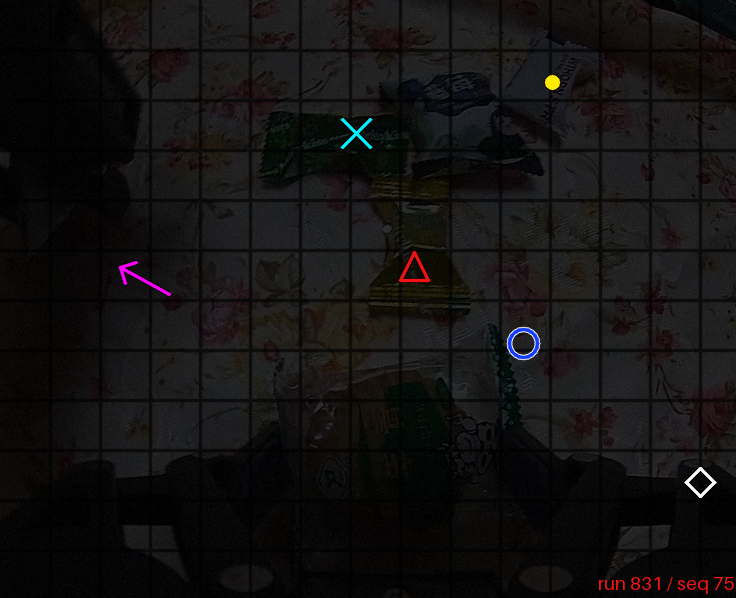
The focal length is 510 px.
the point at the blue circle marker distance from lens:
7.0 in.
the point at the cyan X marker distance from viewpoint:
7.4 in.
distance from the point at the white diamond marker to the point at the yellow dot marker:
7.2 in.
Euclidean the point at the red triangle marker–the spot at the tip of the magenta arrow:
4.6 in.
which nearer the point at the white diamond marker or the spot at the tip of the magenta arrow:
The point at the white diamond marker.
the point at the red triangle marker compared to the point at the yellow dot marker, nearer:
The point at the red triangle marker.
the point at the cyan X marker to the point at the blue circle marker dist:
3.9 in.
